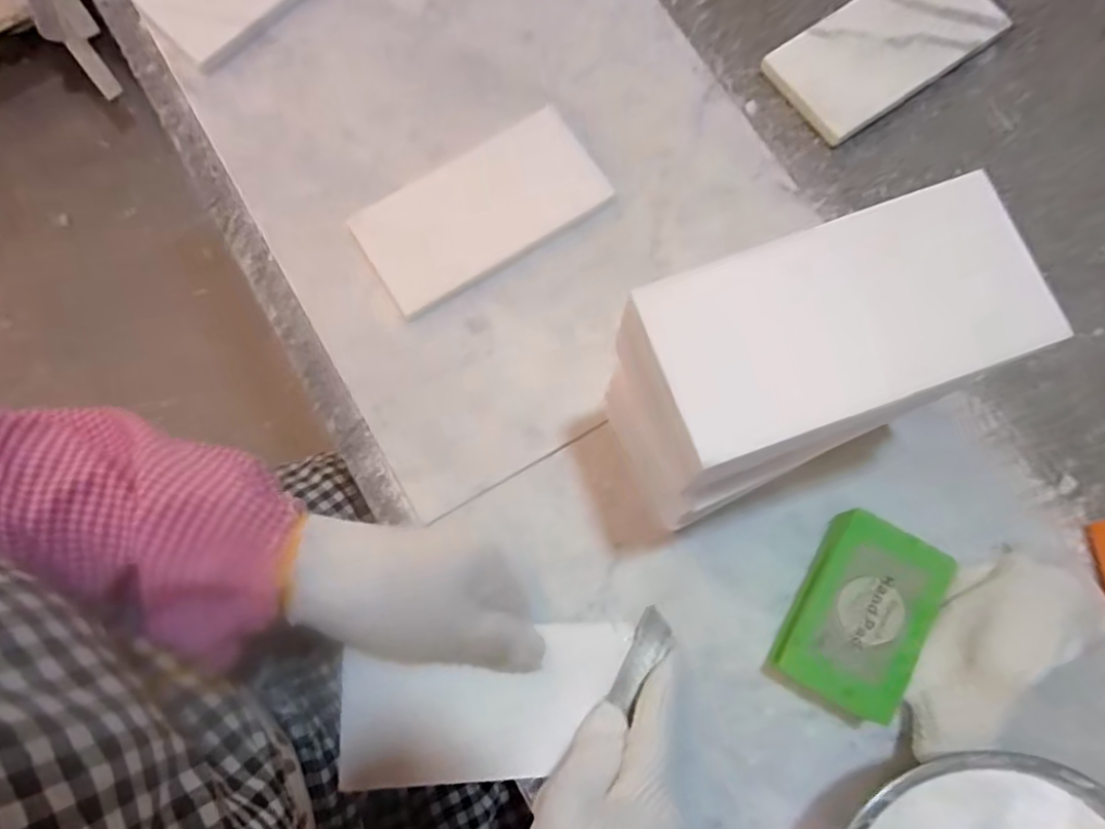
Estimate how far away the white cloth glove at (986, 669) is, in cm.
34.0
